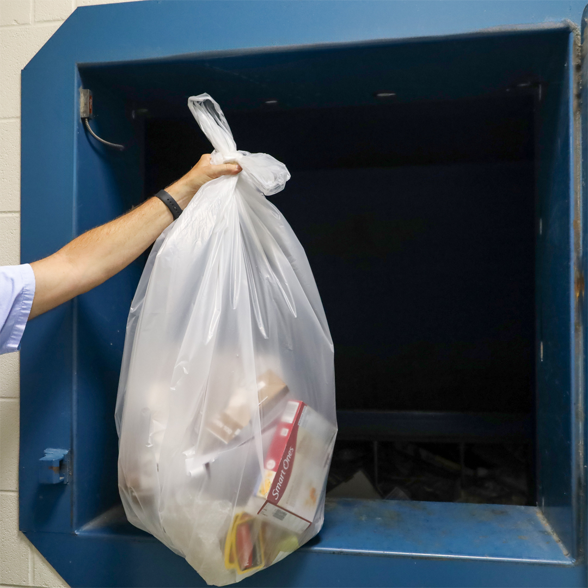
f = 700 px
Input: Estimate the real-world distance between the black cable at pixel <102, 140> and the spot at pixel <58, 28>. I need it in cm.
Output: 18.6
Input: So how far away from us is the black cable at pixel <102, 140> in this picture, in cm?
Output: 112.5
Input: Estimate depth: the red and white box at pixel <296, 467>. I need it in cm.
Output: 96.8
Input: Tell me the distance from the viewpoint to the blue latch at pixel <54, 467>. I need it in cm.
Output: 105.1
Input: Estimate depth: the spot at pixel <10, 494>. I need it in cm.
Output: 109.8
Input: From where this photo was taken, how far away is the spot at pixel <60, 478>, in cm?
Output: 105.3
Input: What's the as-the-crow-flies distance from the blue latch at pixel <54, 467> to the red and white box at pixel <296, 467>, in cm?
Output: 37.6
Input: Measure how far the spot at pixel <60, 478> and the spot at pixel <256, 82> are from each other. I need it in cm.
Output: 68.8
